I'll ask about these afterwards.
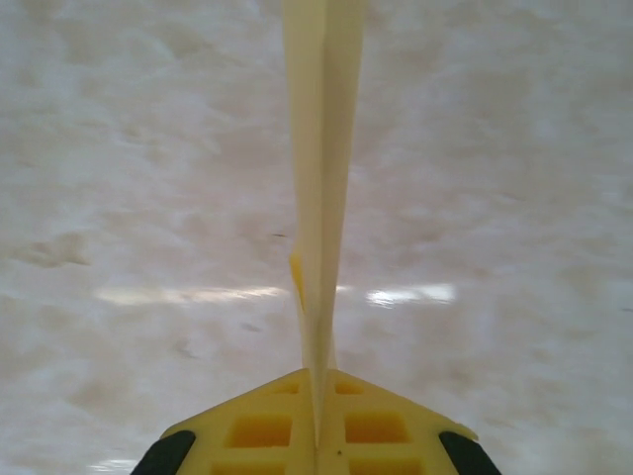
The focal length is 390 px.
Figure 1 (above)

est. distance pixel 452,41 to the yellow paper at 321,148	15 centimeters
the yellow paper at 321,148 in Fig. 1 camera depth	33 centimeters
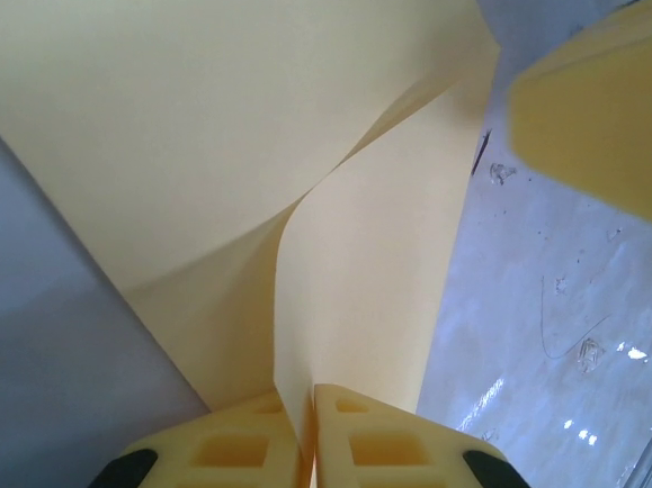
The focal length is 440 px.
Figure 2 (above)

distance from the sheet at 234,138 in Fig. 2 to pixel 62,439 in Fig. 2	5 centimeters
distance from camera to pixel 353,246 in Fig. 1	32 centimeters
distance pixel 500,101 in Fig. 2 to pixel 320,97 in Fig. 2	6 centimeters
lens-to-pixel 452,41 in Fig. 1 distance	34 centimeters
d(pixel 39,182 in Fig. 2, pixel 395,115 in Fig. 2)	7 centimeters
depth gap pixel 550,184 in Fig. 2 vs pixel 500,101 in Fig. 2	2 centimeters
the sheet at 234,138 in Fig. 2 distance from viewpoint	7 centimeters
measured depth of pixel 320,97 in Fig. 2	8 centimeters
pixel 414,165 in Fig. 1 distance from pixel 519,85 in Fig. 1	12 centimeters
